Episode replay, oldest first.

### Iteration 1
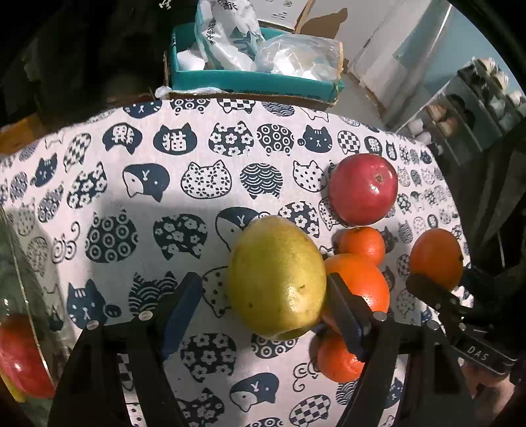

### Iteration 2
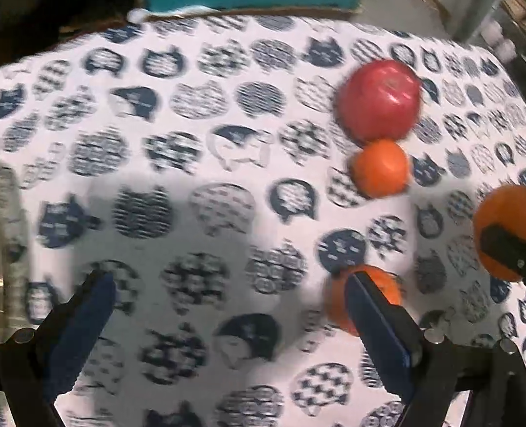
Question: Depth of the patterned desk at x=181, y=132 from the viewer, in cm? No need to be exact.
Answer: 20

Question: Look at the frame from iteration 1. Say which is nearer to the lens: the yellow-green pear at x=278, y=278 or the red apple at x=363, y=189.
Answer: yellow-green pear

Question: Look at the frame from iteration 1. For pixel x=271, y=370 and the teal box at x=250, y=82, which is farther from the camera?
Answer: teal box at x=250, y=82

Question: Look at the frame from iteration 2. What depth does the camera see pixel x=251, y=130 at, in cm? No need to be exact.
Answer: 22

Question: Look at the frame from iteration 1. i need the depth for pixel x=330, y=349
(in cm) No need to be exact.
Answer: 12

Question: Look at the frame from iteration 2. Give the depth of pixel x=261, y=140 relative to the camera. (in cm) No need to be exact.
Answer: 22

